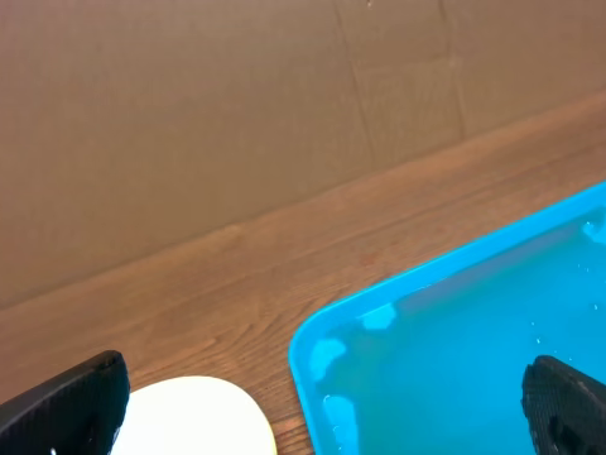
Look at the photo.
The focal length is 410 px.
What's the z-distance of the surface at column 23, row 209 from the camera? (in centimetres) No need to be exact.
58 centimetres
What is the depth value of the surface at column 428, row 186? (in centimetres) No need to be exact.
52 centimetres
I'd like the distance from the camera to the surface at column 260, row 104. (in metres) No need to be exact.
0.57 metres
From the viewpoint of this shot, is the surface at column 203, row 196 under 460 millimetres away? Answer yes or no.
no
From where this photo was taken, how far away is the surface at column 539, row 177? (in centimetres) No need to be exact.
45 centimetres
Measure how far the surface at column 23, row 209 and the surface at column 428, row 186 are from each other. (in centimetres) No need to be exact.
55 centimetres
